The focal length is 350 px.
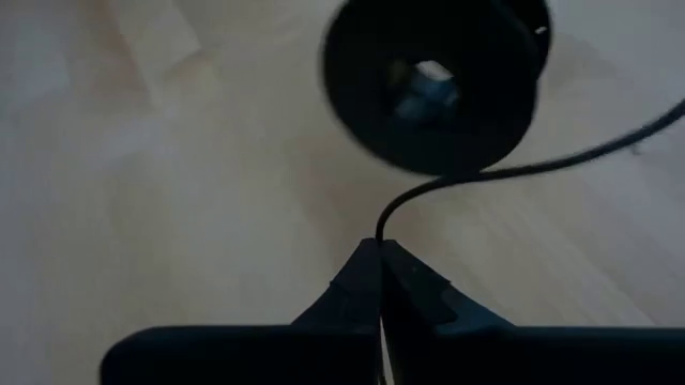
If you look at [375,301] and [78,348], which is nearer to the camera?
[375,301]

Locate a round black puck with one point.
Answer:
(435, 79)

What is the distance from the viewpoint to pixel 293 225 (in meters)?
0.162

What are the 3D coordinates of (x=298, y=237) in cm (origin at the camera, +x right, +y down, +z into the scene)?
(-2.1, 2.0, 15.9)

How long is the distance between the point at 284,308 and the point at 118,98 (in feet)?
0.573

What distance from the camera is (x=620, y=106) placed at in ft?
0.534

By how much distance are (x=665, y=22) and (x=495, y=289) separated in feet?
0.565

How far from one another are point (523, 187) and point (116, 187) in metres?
0.206

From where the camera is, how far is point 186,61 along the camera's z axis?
0.730 feet

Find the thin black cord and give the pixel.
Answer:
(505, 173)

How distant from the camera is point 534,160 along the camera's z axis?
0.516 ft

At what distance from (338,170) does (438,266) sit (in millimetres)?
65

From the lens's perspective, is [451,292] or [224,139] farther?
[224,139]

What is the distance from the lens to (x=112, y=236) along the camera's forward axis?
17.4 centimetres

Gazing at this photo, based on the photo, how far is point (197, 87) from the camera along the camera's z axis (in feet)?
0.692

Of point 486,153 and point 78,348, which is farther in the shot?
point 78,348

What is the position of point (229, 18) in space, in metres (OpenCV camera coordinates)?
(-0.079, -0.119, 0.235)

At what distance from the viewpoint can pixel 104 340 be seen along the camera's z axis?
5.96 inches

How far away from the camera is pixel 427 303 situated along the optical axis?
6.6 cm

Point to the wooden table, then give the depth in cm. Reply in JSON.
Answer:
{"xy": [161, 160], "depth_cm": 19.0}
